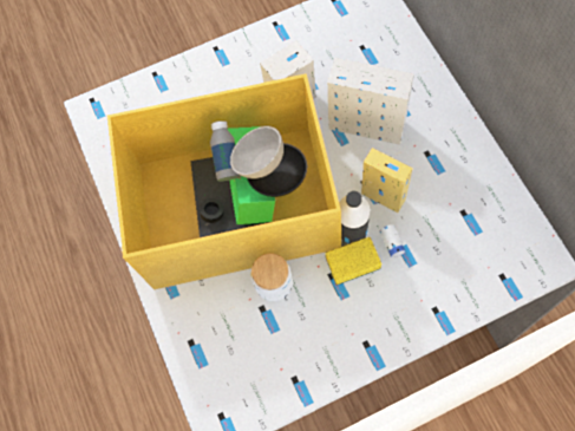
Let me know the depth of the battery at pixel (392, 241). Measure in metres. Digits only.
1.42

Let me know the depth of the bowl at pixel (282, 175). Measure in metres. Digits only.
1.40

Let me know the depth of the bottle at pixel (354, 217). Measure in metres. Digits only.
1.33

Let me know the depth of the box at pixel (385, 180). Measure in metres. Digits only.
1.36

Let me know the depth of the point at (125, 167). Measure in metres. Digits only.
1.40

Let me know the depth of the point at (180, 157). Measure in metres. Digits only.
1.56

distance camera the point at (370, 110)
Measure in metres. Digits only.
1.43

If you stretched a string from the bowl at pixel (282, 175) straight to the bottle at pixel (354, 217), how long would it be (metres)? Digits only.
0.18

